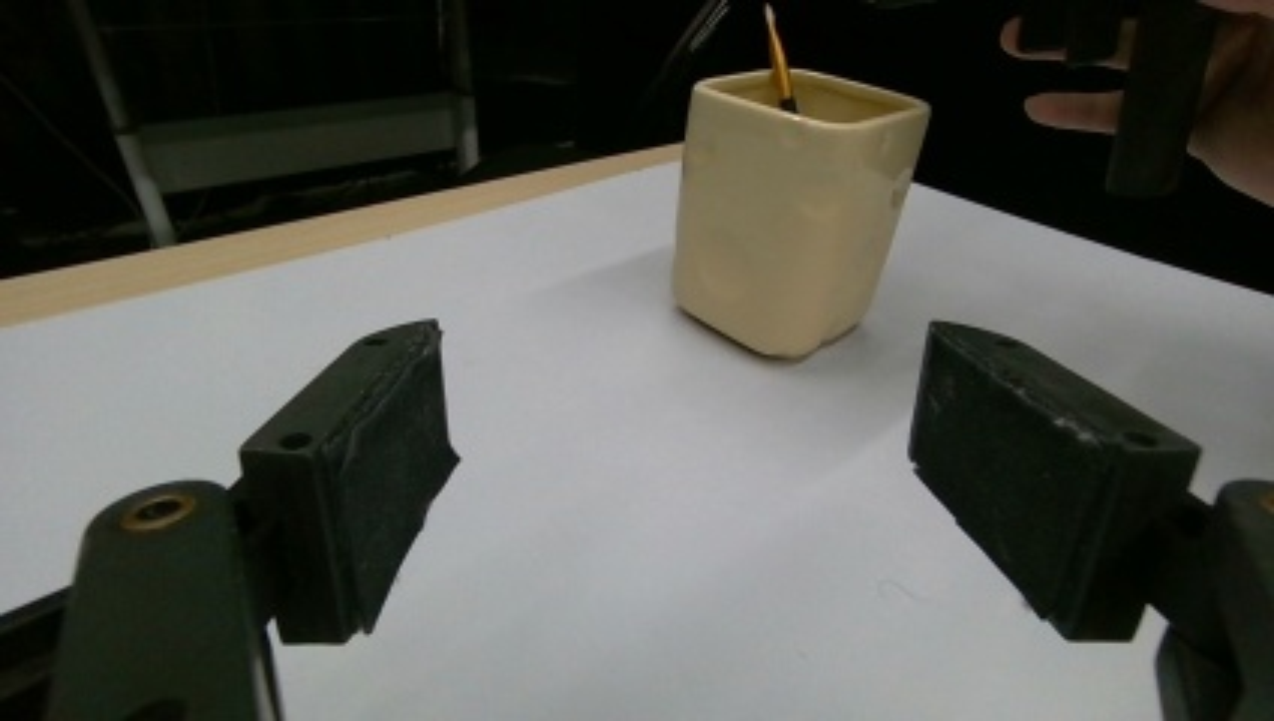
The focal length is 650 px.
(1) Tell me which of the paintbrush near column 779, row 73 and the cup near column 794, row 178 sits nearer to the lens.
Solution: cup
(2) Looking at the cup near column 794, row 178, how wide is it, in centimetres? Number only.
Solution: 9.6
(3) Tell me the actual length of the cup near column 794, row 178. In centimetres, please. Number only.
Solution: 13.5
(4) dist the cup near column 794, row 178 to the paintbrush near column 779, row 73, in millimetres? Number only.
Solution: 87
